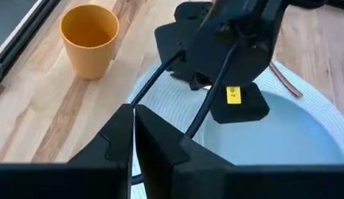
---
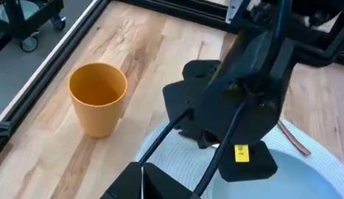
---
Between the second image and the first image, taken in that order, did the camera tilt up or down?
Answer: Down
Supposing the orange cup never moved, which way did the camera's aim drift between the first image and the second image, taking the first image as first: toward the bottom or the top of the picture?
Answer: The top
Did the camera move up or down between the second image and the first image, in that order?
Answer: Down
